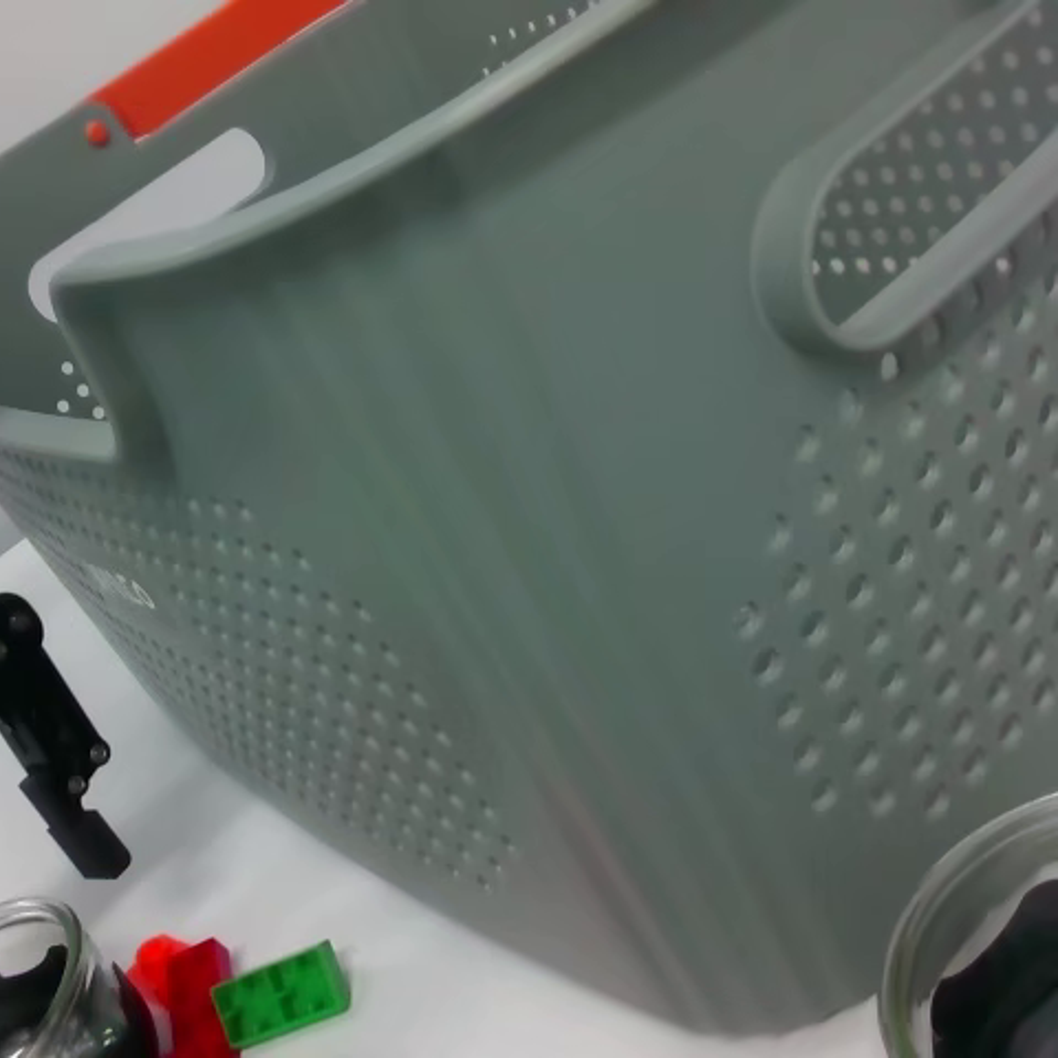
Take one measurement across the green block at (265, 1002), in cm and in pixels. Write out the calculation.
Actual size ~ 3.3 cm
Edge pixels: (222, 1019), (343, 973)
Size in pixels = sqrt((343 - 222)**2 + (1019 - 973)**2) = 129 px
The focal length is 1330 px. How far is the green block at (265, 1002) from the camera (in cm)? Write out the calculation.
Depth = focal length * actual size / size in pixels = 1330 * 3.3 / 129 = 34.0 cm
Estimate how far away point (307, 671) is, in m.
0.275
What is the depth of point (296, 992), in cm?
33.6
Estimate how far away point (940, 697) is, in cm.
24.1
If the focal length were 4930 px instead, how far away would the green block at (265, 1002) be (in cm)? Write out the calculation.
Depth = focal length * actual size / size in pixels = 4930 * 3.3 / 129 = 126.1 cm
